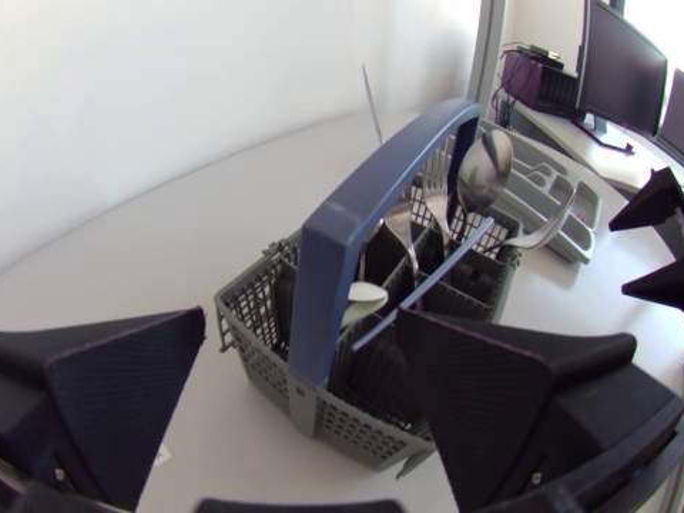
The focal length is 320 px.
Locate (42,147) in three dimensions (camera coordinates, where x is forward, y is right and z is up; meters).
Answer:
(0.278, -0.404, 0.143)

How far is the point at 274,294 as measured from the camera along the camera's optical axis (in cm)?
22.9

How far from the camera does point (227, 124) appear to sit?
519 mm

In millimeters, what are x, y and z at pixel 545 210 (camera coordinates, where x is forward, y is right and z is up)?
(464, 346, 69)

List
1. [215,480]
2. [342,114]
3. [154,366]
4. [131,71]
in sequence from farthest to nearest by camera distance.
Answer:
[342,114] → [131,71] → [215,480] → [154,366]

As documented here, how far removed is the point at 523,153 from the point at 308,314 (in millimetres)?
689

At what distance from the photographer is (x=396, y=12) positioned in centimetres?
67.5

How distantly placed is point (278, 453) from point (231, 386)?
7.3cm

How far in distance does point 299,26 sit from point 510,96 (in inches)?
40.82

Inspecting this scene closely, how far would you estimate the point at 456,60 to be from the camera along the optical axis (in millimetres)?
1050

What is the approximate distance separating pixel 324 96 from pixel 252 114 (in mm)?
194

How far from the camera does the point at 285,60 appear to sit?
0.531m

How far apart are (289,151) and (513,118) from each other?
43.23 inches

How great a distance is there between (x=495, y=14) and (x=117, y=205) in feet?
3.185

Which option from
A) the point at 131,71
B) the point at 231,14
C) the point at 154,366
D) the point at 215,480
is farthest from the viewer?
the point at 231,14

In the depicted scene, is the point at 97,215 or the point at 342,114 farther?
the point at 342,114

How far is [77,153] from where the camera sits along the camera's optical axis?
0.329m

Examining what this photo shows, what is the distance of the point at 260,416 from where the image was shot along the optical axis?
23.9 cm

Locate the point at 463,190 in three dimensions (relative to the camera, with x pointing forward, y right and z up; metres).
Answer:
(0.219, 0.089, 0.046)

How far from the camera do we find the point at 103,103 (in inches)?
12.76

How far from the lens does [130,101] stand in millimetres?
357

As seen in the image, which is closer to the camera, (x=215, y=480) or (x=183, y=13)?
(x=215, y=480)

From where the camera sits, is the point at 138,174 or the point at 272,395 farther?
the point at 138,174
